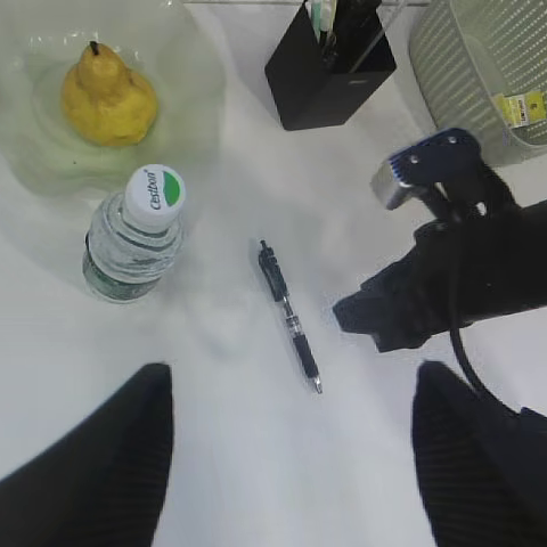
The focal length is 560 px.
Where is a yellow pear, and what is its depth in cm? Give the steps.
Pixel: (107, 99)
Endpoints: (82, 133), (132, 70)
Span in pixels = √((132 − 82)² + (133 − 70)²) = 80 px
Real span ≈ 6.6 cm
Distance from the camera = focal length × real span ÷ span in pixels = 560 × 6.6 ÷ 80 = 46.2 cm
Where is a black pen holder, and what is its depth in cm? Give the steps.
Pixel: (315, 96)
Endpoints: (277, 48), (365, 100)
Span in pixels = √((365 − 277)² + (100 − 48)²) = 102 px
Real span ≈ 9.9 cm
Distance from the camera = focal length × real span ÷ span in pixels = 560 × 9.9 ÷ 102 = 54.4 cm
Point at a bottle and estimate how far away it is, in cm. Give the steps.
Pixel: (136, 233)
Endpoints: (100, 204), (172, 262)
Span in pixels = √((172 − 100)² + (262 − 204)²) = 92 px
Real span ≈ 5.8 cm
Distance from the camera = focal length × real span ÷ span in pixels = 560 × 5.8 ÷ 92 = 35.3 cm
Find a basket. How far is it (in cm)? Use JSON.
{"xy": [472, 62], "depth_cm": 56.6}
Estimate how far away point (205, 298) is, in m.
0.488
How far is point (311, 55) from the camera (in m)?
0.497
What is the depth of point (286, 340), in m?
0.506
